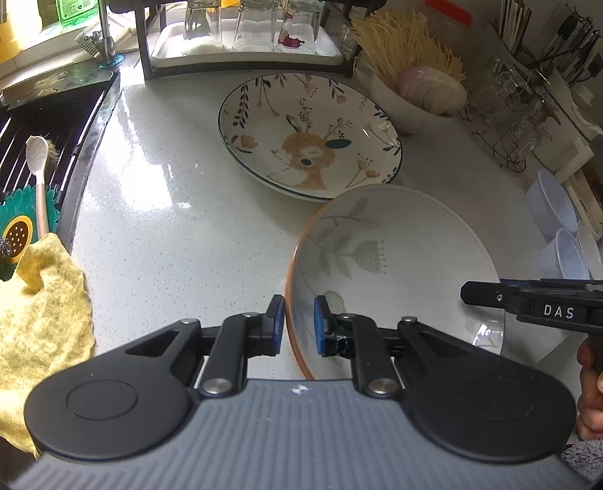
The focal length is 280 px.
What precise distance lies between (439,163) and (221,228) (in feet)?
0.904

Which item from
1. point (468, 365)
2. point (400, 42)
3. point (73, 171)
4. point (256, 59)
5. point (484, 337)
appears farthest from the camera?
point (256, 59)

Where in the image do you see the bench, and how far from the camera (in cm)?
(169, 225), 21.5 cm

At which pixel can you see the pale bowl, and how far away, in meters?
(392, 264), 0.215 meters

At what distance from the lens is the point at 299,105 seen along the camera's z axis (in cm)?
30.2

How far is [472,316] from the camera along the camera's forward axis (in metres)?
0.193

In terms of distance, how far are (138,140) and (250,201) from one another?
0.143 metres

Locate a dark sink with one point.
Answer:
(41, 127)

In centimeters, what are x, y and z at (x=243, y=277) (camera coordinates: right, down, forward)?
(-4.4, 2.9, 21.0)

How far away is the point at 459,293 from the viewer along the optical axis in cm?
20.4

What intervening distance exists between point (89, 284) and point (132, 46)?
15.79 inches

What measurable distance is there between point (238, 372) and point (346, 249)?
0.152 metres

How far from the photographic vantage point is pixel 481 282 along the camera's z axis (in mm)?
183

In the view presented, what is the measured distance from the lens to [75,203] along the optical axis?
0.203m

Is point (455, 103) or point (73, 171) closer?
point (73, 171)

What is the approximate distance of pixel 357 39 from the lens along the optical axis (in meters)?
0.258

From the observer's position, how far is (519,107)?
0.967ft

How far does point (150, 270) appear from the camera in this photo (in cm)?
19.6

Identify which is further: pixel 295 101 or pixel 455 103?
pixel 295 101

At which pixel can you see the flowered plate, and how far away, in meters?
[309, 136], 0.280 meters

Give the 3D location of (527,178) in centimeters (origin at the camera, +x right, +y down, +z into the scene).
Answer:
(40.6, -10.8, 38.4)
